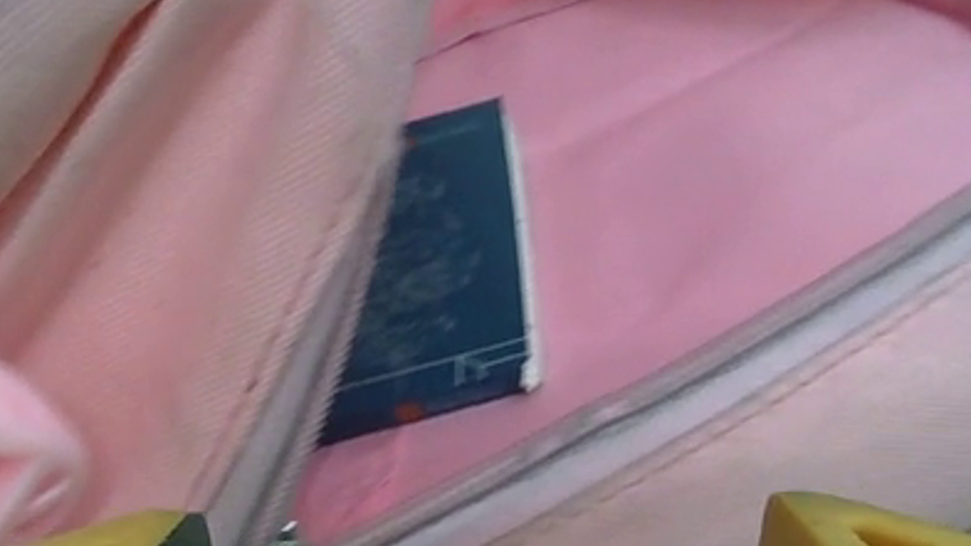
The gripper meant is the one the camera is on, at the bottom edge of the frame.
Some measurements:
Operator: I need the approach-axis distance from the fingertips to the bag located at x=937, y=295.
Robot: 78 millimeters.
Operator: What lateral offset separates the bag located at x=937, y=295 from the gripper's fingertips?
Robot: Right 84 millimeters.
